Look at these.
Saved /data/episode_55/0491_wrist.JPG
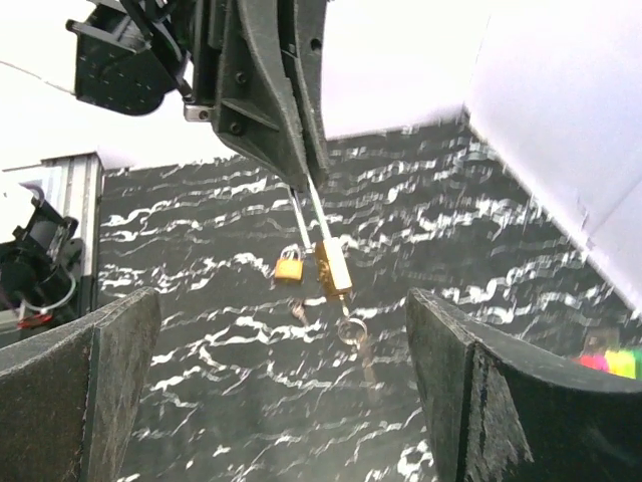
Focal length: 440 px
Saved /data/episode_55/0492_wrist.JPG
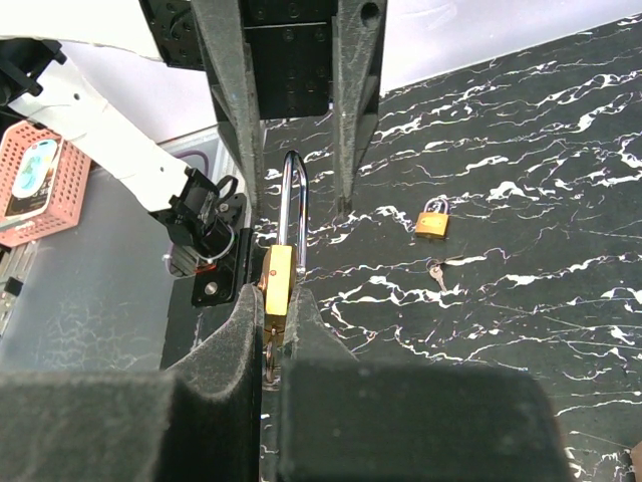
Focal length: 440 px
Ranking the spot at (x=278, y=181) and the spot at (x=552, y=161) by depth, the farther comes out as the spot at (x=278, y=181).
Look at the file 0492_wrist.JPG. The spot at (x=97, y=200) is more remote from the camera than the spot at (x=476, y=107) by 23.5 cm.
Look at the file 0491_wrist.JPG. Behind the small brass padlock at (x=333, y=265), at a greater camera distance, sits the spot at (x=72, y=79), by 11.6 cm.
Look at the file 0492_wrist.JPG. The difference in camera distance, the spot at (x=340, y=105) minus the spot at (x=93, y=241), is -63.2 cm.
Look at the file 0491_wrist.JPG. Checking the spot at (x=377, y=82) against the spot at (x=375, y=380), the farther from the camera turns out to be the spot at (x=377, y=82).
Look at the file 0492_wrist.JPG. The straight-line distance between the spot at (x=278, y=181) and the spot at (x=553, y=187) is 39.6 cm.
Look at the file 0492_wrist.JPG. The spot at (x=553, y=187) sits 53.3 cm from the camera.
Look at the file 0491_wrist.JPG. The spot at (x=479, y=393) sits 8.9 cm from the camera.
